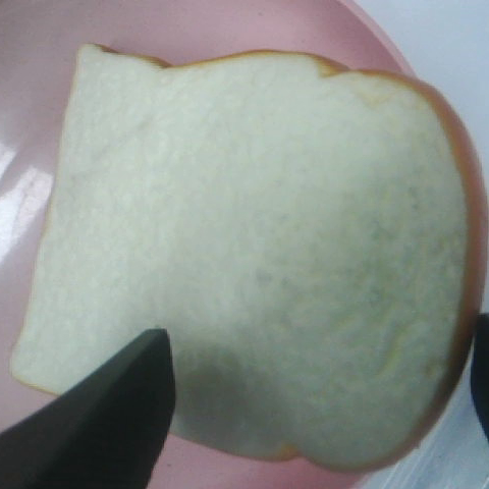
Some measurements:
Input: do i go right to grab the plate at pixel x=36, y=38?
Output: no
Input: Measure how far the plate sits above or below the gripper's centerline in the wrist view.
Output: 7.0 centimetres up
Input: Would the plate remain out ahead of the end effector after it moves 3 centimetres forward?
Output: yes
